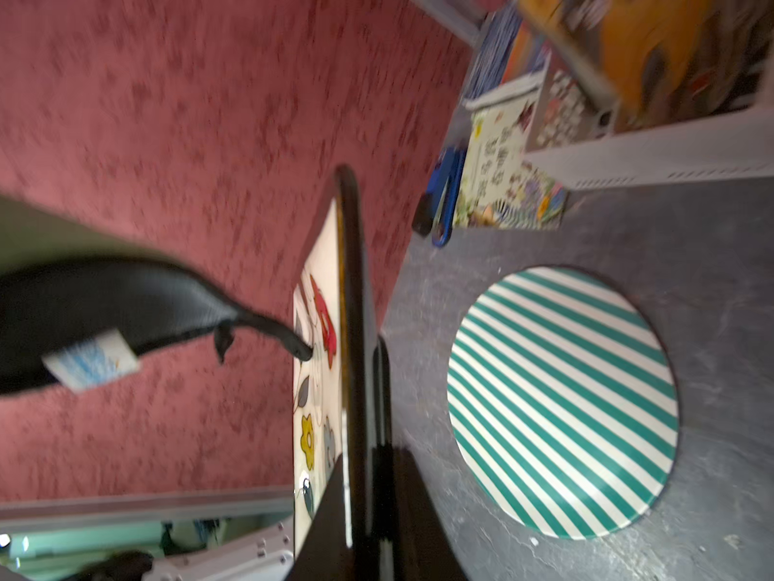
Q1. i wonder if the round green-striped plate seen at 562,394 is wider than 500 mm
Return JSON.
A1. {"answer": false}

